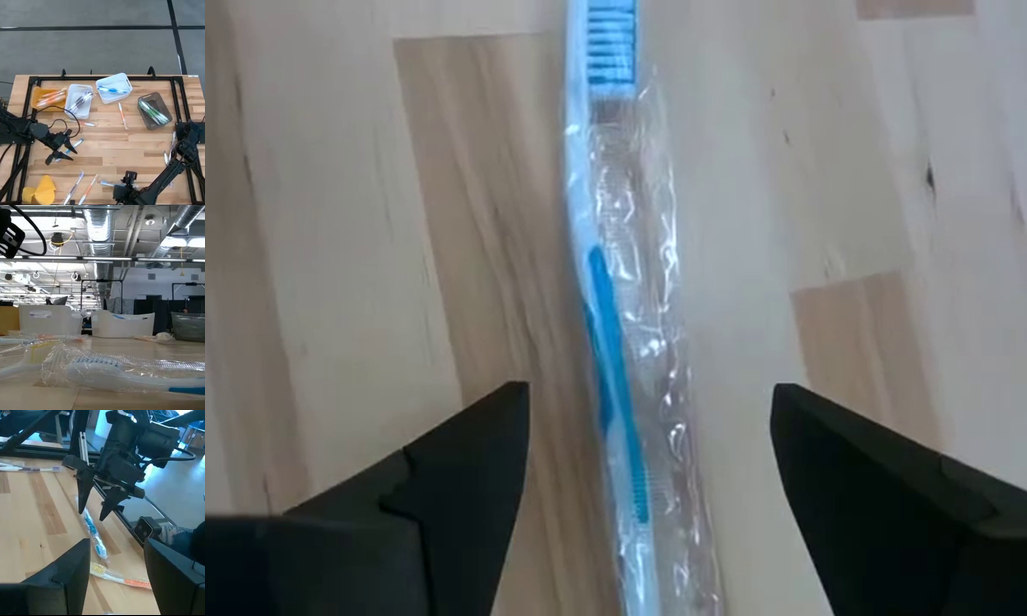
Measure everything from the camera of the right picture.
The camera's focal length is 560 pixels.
Along the gripper's pointing direction, the blue-handled toothbrush located at [608, 325] lies ahead of the fingertips by 1.7 cm.
In the eye-in-hand camera, the up/down gap between the gripper's aim and the blue-handled toothbrush located at [608, 325] is 1.0 cm up.
The lateral offset of the blue-handled toothbrush located at [608, 325] from the gripper fingertips is 0.9 cm to the left.
